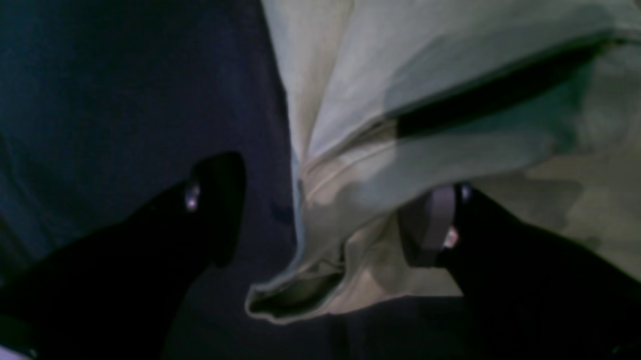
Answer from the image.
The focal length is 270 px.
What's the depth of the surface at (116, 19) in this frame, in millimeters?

156 mm, roughly.

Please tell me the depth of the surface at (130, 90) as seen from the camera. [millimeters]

Looks like 173 mm.

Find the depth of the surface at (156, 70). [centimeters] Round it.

It's about 16 cm away.

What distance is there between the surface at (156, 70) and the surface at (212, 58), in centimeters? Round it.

About 4 cm apart.

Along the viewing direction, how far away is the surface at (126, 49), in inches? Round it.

6 in.

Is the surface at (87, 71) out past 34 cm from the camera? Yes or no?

no

